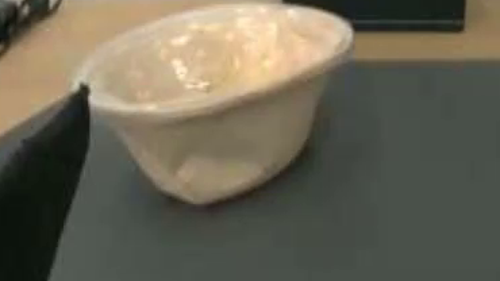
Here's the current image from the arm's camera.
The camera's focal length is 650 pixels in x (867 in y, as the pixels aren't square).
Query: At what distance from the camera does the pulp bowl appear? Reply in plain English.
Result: The range from the camera to the pulp bowl is 38 centimetres.
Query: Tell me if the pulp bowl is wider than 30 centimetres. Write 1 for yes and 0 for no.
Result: 0
